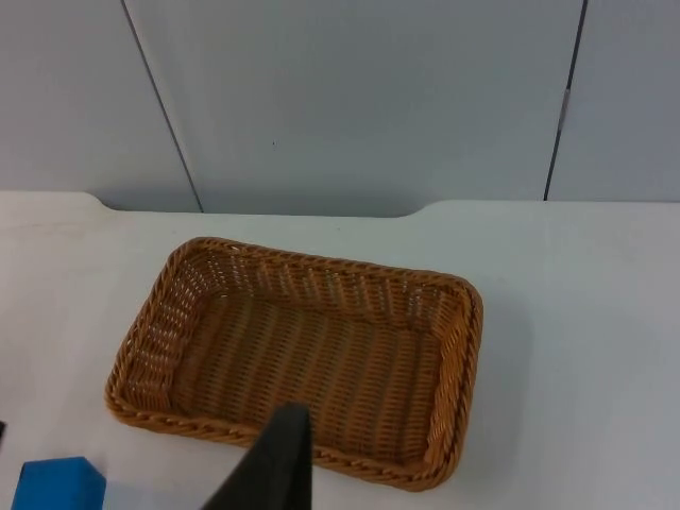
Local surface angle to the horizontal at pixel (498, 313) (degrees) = 0
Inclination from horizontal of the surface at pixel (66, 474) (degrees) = 2
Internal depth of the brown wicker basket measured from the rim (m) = 0.055
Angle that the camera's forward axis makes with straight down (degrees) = 43
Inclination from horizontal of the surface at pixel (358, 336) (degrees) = 0
